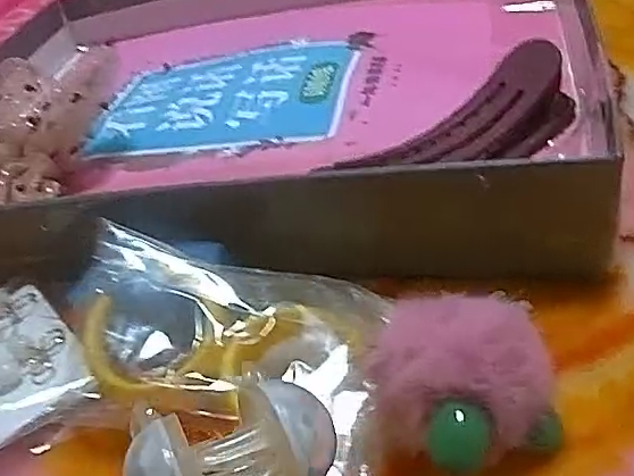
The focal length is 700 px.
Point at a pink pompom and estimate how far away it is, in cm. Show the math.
Location: (482, 350)
Opposite edges: (368, 371), (552, 376)
Size in pixels = √((552 - 368)² + (376 - 371)²) = 184 px
True size ≈ 3.8 cm
Distance = focal length × true size / size in pixels = 700 × 3.8 / 184 = 14.5 cm
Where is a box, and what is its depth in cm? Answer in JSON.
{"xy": [438, 1], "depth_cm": 32.2}
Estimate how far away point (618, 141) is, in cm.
15.6
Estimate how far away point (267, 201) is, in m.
0.19
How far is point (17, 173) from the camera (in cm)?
26.9
